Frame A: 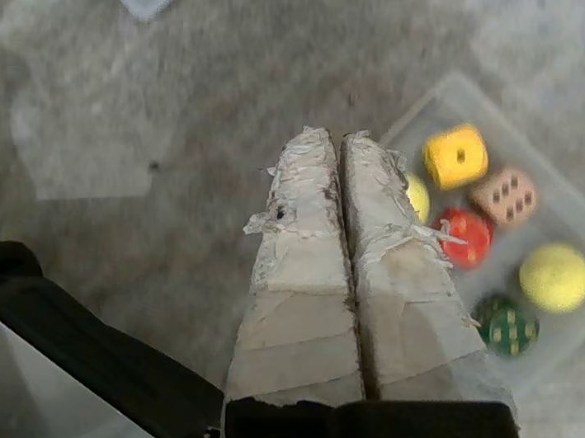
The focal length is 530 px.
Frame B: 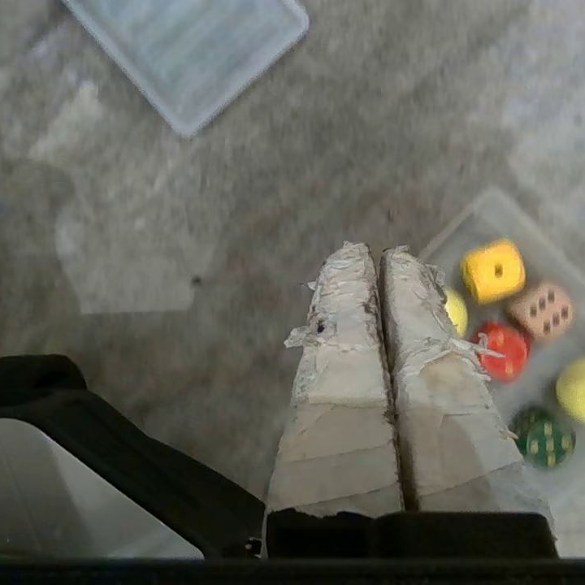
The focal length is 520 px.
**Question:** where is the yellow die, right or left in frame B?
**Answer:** Right.

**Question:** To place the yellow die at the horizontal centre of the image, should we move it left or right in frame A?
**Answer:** Left.

